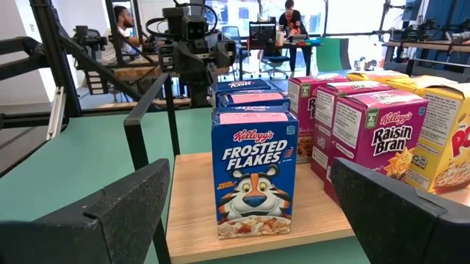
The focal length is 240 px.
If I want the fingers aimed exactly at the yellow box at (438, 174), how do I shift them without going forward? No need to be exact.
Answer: 21 centimeters to the right and 8 centimeters down
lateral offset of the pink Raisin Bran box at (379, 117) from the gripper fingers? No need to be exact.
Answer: 12 centimeters to the right
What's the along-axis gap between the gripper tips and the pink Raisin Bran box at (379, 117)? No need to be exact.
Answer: about 11 centimeters
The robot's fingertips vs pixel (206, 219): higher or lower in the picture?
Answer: higher
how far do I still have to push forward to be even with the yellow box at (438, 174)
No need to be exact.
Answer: about 13 centimeters
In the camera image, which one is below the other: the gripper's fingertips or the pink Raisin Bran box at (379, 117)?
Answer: the gripper's fingertips
